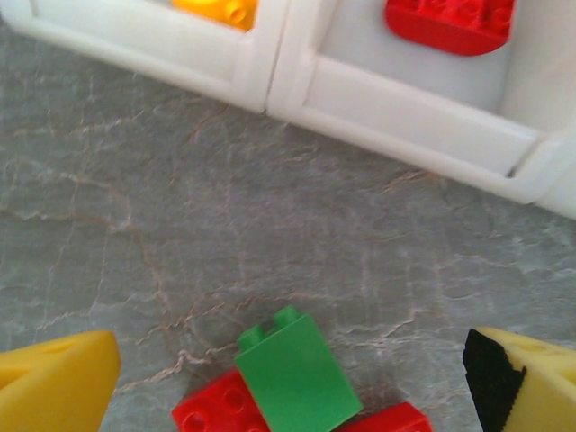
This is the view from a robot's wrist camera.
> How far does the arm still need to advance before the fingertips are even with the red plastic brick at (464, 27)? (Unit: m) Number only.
0.129
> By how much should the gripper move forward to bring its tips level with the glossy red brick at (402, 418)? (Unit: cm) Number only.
1.8
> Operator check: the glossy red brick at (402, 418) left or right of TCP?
right
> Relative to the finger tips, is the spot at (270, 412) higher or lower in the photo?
lower
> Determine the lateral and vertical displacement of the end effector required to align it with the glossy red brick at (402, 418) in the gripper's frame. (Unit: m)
0.044 right, then 0.054 down
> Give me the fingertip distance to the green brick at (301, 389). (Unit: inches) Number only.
1.6
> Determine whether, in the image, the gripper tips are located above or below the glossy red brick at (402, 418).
above
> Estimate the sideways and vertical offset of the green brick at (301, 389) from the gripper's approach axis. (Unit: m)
0.005 right, then 0.038 down
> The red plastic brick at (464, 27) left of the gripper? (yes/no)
no
